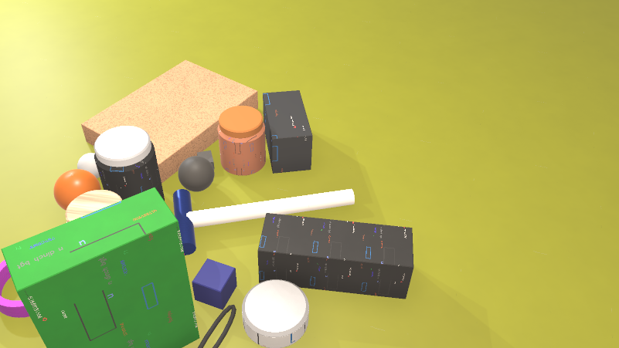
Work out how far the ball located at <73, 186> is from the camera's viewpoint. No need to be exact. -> 0.82 meters
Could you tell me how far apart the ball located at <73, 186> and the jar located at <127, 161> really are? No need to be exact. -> 0.11 meters
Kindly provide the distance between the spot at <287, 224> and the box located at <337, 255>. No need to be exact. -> 0.08 meters
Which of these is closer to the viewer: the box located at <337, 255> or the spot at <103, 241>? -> the spot at <103, 241>
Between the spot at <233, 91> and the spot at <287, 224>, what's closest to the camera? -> the spot at <287, 224>
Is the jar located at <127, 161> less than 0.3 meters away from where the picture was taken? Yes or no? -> no
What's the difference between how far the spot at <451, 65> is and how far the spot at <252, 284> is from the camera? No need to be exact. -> 0.43 meters
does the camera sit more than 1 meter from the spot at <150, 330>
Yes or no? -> no
